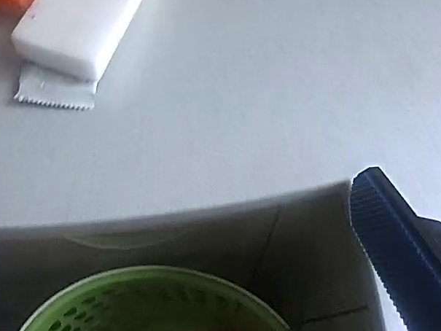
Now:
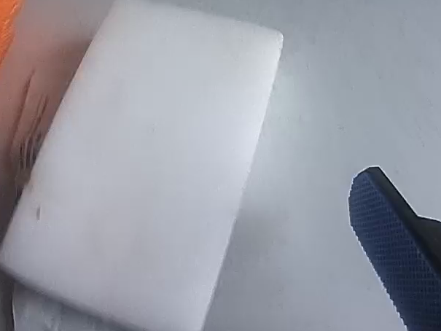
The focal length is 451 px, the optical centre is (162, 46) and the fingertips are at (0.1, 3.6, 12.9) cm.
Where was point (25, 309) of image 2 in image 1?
[27, 77]
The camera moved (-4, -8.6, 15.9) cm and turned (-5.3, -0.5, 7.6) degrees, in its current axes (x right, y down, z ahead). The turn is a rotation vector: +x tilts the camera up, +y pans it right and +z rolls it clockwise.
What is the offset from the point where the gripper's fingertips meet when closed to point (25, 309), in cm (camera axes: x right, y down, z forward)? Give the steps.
In image 1: (27, 77)
Lens distortion: too large to triangulate
Estimated depth: about 12.7 cm
Right of the camera: about -4.6 cm
Down from the camera: about 8.8 cm
From the fingertips = (right, down, depth) - fingertips = (-4.6, 8.8, 12.7) - (0.1, 3.6, 12.9) = (-4.7, 5.2, -0.2) cm
Between the fingers? no
